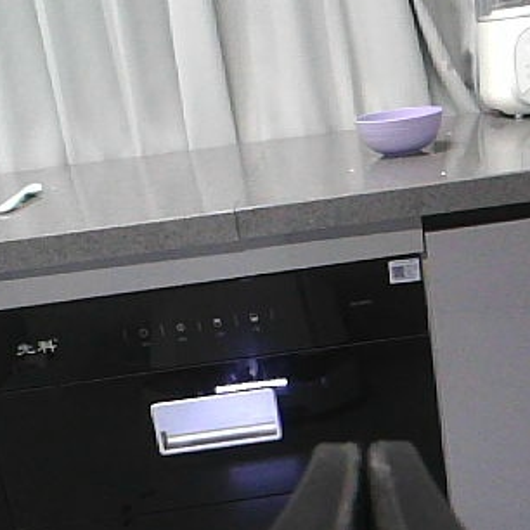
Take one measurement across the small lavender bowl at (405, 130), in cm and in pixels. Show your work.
True size ≈ 11.5 cm
Edge pixels: (360, 135), (439, 128)
Size in pixels = sqrt((439 - 360)^2 + (135 - 128)^2) = 79 px
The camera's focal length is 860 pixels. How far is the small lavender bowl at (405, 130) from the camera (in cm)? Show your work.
Depth = focal length * true size / size in pixels = 860 * 11.5 / 79 = 125.2 cm
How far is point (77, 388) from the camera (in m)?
1.130
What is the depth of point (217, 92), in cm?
163.1
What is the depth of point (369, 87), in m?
1.662
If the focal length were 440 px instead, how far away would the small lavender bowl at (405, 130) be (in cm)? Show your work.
Depth = focal length * true size / size in pixels = 440 * 11.5 / 79 = 64.1 cm
